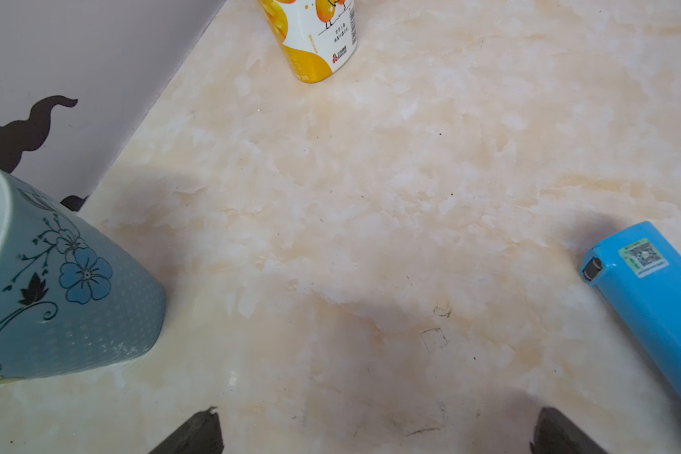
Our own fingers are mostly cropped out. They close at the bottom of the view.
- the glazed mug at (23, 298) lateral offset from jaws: 13.4 centimeters to the left
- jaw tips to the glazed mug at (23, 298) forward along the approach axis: 4.3 centimeters
